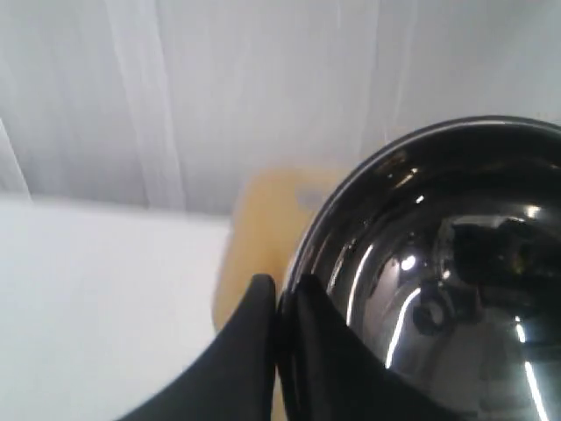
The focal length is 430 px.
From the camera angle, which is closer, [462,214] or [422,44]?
[462,214]

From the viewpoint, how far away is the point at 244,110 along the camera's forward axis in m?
0.598

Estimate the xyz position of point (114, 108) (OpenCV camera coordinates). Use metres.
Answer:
(-0.234, -0.118, 0.619)

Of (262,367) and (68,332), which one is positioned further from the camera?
(68,332)

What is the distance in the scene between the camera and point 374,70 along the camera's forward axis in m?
0.551

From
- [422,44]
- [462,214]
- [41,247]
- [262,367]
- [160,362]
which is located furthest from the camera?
[41,247]

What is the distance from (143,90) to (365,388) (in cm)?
59.2

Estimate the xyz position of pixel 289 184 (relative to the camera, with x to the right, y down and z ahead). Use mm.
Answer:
(12, -7, 494)

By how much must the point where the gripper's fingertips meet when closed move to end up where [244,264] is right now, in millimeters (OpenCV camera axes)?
(-35, 39, 296)

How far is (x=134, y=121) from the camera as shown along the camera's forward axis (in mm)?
626

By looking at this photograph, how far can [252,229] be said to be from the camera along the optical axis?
0.458m

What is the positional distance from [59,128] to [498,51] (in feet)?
1.996

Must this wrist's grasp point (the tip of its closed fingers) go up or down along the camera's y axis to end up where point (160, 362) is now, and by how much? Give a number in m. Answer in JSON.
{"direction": "down", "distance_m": 0.150}

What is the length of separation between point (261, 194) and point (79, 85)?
12.82 inches

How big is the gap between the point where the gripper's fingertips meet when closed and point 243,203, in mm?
318

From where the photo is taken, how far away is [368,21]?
518 millimetres

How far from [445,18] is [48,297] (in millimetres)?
570

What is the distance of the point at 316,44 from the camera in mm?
538

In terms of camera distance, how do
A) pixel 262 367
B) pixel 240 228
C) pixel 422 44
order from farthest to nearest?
pixel 422 44
pixel 240 228
pixel 262 367

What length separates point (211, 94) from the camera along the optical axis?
0.589 m

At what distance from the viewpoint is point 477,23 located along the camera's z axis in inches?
20.12

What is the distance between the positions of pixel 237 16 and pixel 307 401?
0.527 metres

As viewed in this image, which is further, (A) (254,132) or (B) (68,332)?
(A) (254,132)

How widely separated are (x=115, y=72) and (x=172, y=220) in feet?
0.713

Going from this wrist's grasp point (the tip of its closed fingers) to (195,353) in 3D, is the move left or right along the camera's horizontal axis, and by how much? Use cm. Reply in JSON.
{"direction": "left", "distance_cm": 9.1}

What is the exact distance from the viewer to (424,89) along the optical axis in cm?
56.0

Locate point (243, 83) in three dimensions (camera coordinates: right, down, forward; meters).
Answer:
(-0.048, -0.143, 0.577)
